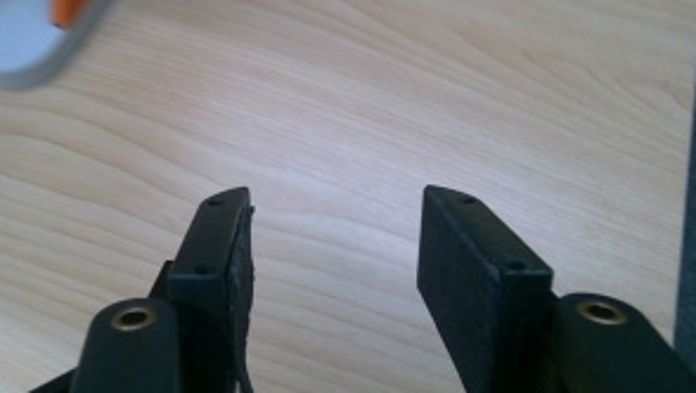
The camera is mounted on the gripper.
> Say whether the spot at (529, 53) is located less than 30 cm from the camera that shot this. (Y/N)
Y
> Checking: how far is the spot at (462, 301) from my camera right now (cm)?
Somewhere near 8.6 cm.
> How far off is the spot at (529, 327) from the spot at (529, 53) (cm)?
My estimate is 19.1 cm.
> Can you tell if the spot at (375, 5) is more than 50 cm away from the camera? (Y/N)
N
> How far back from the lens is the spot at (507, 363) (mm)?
The depth is 79 mm.
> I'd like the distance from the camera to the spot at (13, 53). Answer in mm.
The depth is 204 mm.
